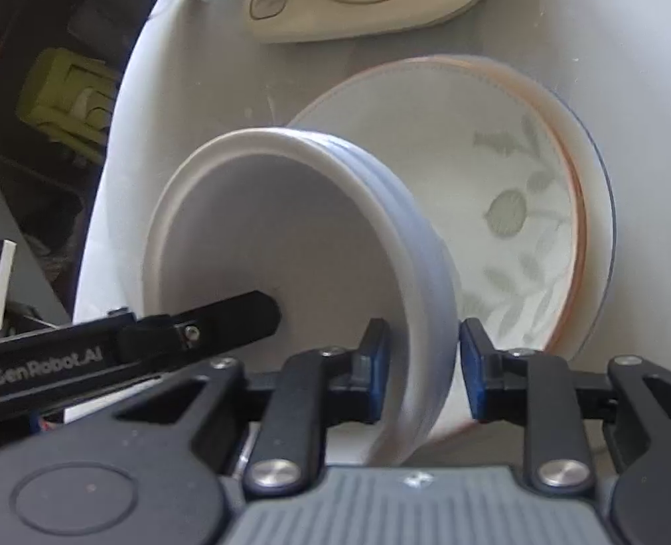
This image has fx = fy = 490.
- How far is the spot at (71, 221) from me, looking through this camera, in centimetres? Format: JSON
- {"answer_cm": 197.2}
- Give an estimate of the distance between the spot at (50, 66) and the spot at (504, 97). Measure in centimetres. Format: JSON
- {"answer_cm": 162.1}
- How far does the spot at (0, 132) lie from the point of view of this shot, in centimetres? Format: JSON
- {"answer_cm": 163.7}
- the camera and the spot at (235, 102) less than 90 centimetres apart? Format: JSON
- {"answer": true}
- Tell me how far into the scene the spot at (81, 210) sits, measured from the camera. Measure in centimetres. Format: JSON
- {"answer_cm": 197.4}
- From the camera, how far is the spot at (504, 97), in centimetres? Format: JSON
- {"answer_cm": 20.0}
